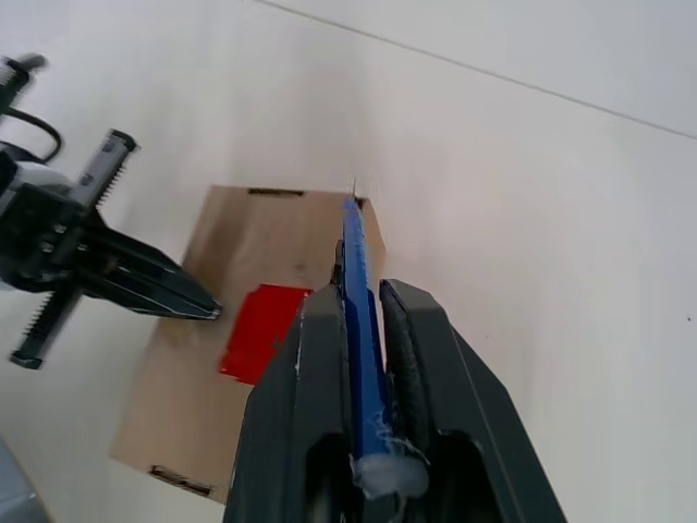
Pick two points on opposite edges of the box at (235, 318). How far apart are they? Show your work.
Actual size ≈ 14.6 cm
Endpoints: (170, 483), (286, 190)
Size in the image = √((286 - 170)² + (483 - 190)²) = 315 px
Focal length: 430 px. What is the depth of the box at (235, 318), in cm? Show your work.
Distance = focal length · actual size / size in the image = 430 · 14.6 / 315 = 19.9 cm
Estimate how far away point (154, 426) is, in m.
0.191
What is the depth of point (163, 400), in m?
0.194
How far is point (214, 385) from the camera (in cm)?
19.1
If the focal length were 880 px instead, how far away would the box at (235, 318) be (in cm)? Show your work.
Distance = focal length · actual size / size in the image = 880 · 14.6 / 315 = 40.8 cm
